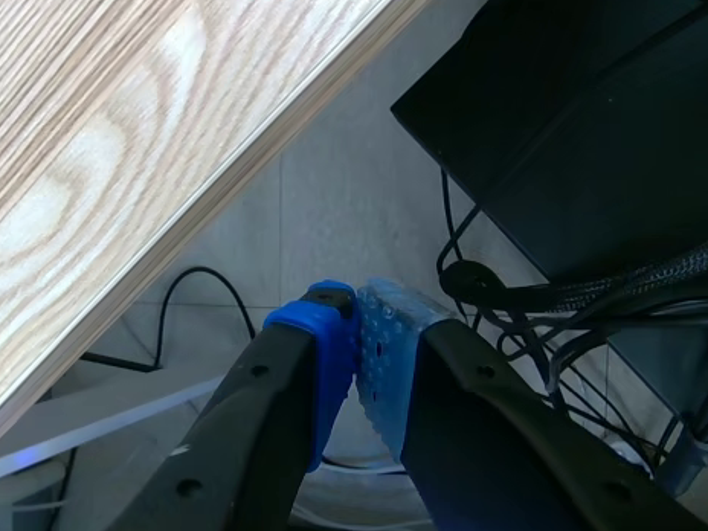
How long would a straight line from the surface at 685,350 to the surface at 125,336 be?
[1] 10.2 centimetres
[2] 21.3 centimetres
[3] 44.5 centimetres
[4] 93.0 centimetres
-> [4] 93.0 centimetres
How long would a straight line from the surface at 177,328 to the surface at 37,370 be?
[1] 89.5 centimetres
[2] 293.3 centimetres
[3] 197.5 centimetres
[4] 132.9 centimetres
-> [1] 89.5 centimetres
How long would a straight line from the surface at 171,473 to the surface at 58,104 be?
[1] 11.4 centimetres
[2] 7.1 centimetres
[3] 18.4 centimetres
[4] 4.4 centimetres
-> [1] 11.4 centimetres
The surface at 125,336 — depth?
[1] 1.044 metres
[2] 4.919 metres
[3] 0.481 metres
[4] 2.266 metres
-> [1] 1.044 metres
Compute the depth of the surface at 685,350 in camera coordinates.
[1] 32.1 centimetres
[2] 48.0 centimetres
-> [1] 32.1 centimetres
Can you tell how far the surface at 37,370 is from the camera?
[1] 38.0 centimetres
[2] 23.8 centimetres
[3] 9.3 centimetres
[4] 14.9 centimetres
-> [4] 14.9 centimetres
